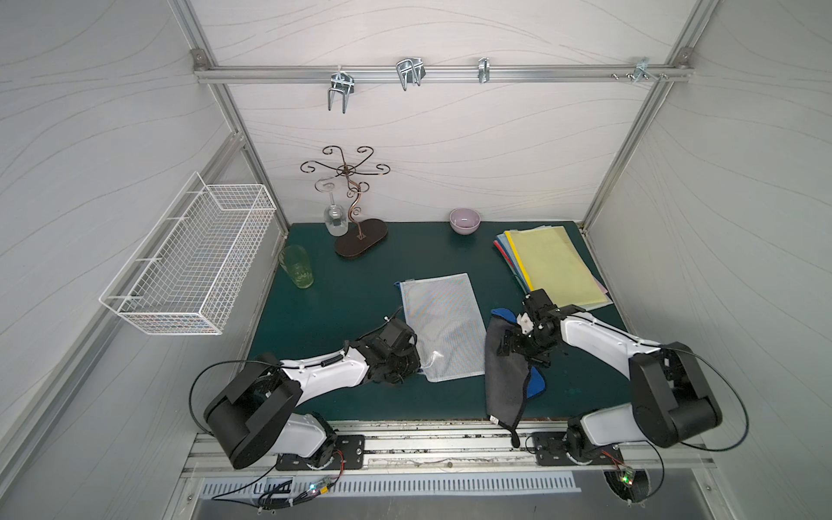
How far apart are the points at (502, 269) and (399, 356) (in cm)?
55.1
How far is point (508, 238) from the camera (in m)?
1.175
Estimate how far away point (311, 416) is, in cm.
65.5
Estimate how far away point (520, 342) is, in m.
0.811
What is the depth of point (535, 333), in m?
0.761
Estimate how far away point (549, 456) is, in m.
0.741
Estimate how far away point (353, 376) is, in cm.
58.8
